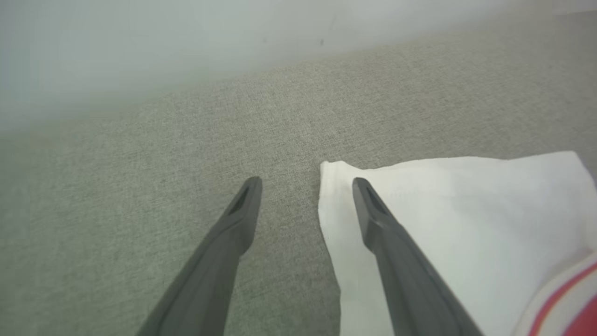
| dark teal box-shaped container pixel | not found |
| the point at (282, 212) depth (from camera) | 12 centimeters |
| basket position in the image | not in frame |
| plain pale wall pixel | (186, 41) |
